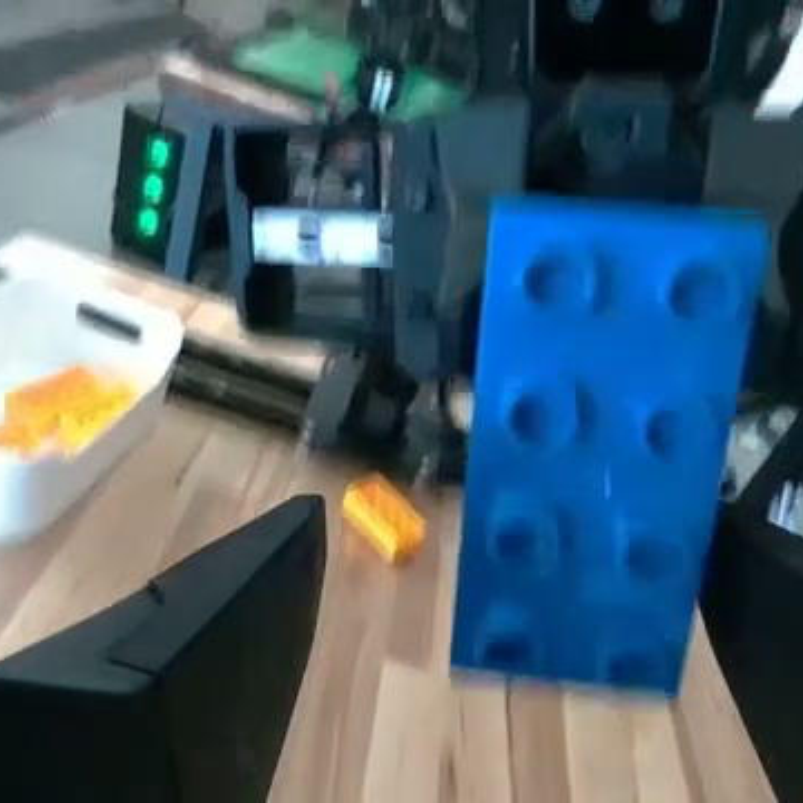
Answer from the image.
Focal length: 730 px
Does the yellow-orange block at (378, 511) have a width larger than 0.08 metres? no
Given the blue block at (556, 491) and the yellow-orange block at (378, 511), return the one farther from the camera. yellow-orange block
Whats the length of the yellow-orange block at (378, 511)
Report lengths in meters. Leave out the unit. 0.073
